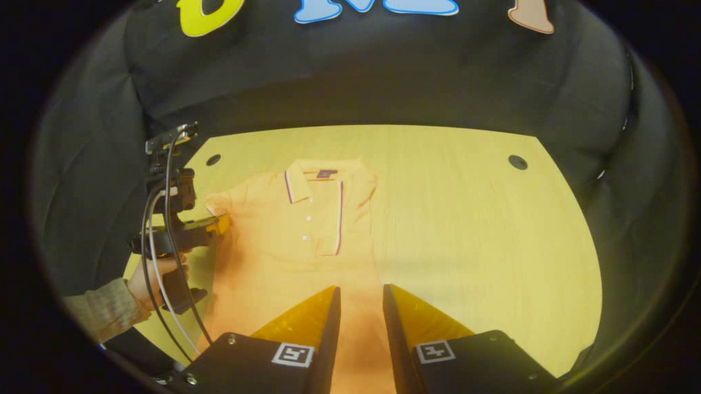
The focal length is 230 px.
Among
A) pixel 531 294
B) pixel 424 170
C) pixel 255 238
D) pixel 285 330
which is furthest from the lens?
pixel 424 170

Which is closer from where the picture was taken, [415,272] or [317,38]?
[415,272]

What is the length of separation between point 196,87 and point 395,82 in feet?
2.057

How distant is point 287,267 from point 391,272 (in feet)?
0.530

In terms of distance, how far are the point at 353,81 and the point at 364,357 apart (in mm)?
622

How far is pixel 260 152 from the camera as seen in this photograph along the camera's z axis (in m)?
0.567

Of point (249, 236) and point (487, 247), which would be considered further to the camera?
point (249, 236)

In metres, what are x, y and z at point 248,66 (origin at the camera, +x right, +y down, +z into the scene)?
(-0.287, -0.407, 0.457)

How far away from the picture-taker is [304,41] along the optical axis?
389 millimetres

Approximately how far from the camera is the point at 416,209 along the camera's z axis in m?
0.377

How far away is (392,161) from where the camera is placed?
0.478 m

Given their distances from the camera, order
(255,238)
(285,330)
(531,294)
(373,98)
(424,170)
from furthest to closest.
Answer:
(373,98)
(424,170)
(255,238)
(531,294)
(285,330)

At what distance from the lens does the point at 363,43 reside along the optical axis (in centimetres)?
38.2

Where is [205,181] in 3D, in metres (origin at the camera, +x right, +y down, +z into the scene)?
(-0.400, -0.048, 0.510)

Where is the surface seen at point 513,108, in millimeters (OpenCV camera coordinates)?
(444, -277, 431)

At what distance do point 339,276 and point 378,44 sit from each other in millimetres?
532

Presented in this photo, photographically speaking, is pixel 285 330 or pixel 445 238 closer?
pixel 285 330

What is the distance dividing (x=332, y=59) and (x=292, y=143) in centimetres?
27.7

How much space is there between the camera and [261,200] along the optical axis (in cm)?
43.4

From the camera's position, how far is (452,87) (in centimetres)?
44.0

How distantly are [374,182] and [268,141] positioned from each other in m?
0.374

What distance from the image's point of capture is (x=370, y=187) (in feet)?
1.359

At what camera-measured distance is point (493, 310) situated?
0.227m
